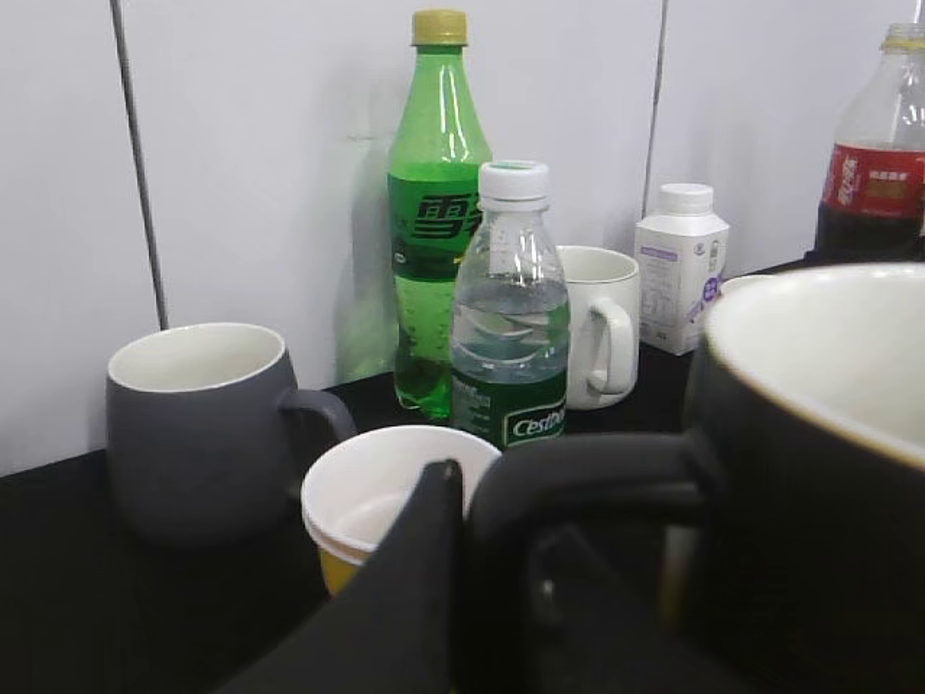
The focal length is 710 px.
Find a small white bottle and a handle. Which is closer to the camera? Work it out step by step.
Small white bottle: pixel (682, 239), depth ≈ 51.7 cm
Handle: pixel (614, 379), depth ≈ 41.3 cm
Comparison: 41.3 < 51.7
Answer: handle
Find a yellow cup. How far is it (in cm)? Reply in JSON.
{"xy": [357, 487], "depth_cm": 25.3}
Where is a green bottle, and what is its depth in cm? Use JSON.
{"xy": [441, 148], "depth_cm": 38.7}
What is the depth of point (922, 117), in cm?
47.0
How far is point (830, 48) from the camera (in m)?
0.696
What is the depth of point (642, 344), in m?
0.550
